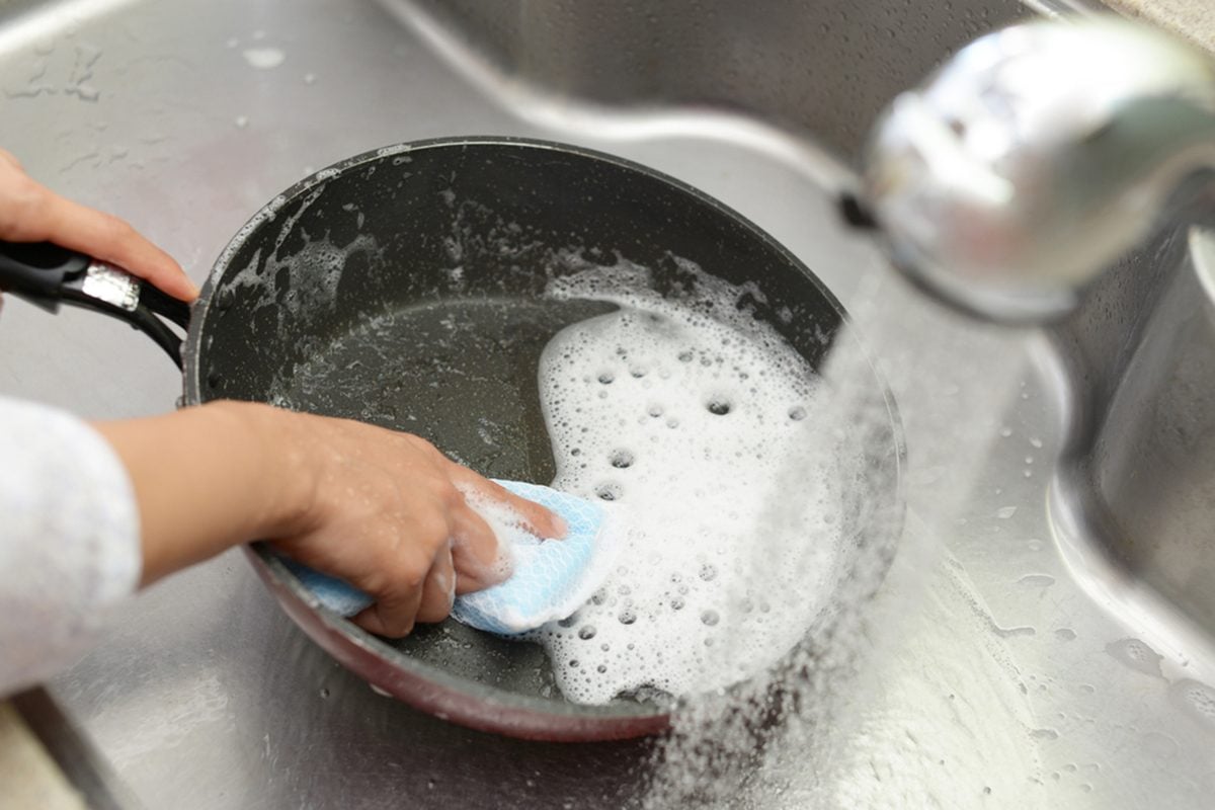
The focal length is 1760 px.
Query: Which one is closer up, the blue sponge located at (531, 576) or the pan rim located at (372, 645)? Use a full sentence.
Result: The nearer to the camera, of the blue sponge located at (531, 576) and the pan rim located at (372, 645), is the pan rim.
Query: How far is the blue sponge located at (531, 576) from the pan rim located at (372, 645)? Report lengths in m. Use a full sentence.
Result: The 3D distance between the blue sponge located at (531, 576) and the pan rim located at (372, 645) comes to 0.106 m.
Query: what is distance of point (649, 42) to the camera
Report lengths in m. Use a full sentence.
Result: From the viewpoint of this photo, point (649, 42) is 0.850 m away.
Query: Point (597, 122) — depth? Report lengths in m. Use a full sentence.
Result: The estimated depth of point (597, 122) from the camera is 0.875 m.
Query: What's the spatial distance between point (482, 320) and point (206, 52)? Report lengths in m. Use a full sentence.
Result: The distance of point (482, 320) from point (206, 52) is about 0.220 m.
